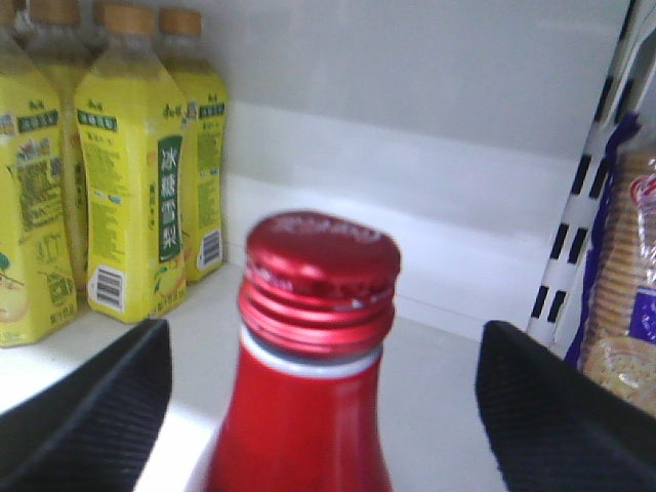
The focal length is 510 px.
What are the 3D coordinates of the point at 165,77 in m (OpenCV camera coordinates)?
(-0.105, -0.099, 0.321)

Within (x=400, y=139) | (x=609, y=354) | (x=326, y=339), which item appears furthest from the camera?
(x=400, y=139)

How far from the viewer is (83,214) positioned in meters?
0.346

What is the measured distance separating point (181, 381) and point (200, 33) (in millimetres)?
243

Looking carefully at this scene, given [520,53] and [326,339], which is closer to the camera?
[326,339]

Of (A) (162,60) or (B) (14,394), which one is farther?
(A) (162,60)

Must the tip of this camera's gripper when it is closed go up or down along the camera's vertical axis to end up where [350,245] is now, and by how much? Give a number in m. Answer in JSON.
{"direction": "up", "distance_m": 0.028}

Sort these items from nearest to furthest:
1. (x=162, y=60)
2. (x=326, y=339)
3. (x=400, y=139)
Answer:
(x=326, y=339), (x=162, y=60), (x=400, y=139)

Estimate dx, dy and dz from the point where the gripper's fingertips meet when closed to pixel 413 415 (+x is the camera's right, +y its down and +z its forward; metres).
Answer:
(0.050, 0.081, 0.187)

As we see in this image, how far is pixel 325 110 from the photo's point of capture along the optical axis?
0.375 metres

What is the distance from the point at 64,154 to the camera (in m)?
0.323

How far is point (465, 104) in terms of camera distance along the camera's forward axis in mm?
339

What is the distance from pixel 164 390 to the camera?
0.333ft

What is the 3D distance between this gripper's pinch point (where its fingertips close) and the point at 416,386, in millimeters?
229

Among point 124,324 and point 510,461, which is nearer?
point 510,461

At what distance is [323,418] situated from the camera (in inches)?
3.55

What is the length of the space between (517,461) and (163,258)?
12.01 inches

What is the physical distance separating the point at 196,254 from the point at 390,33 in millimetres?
219

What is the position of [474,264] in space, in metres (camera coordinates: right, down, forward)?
(0.106, 0.024, 0.375)

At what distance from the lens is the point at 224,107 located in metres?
0.389

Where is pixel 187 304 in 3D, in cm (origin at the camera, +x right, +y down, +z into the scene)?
(-11.0, 5.6, 38.7)

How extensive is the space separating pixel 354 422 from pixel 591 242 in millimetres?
240

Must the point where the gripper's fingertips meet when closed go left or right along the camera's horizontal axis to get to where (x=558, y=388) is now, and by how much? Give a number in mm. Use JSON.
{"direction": "right", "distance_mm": 38}

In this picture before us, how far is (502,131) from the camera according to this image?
1.102 feet

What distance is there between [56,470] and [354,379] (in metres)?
0.046

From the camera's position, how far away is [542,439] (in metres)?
0.081
